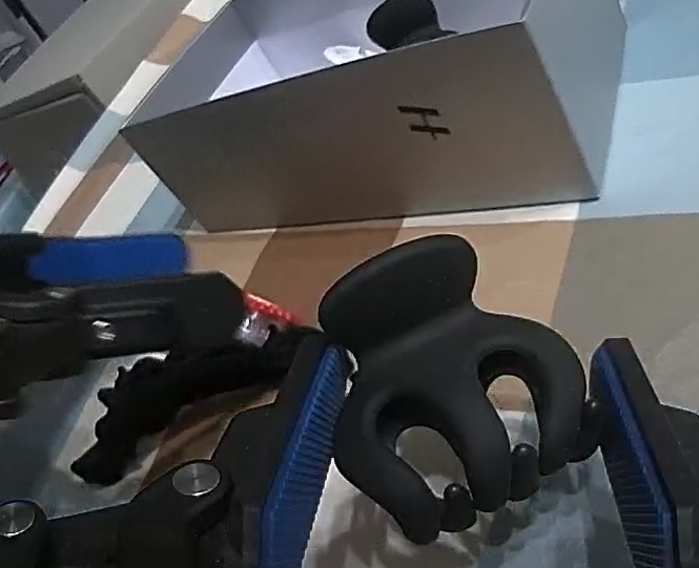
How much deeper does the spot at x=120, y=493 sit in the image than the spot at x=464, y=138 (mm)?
35
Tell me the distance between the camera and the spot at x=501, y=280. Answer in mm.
184
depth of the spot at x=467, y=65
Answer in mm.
159
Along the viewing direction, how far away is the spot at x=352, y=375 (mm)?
120
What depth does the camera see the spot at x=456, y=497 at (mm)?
104
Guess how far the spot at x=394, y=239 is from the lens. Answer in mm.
221
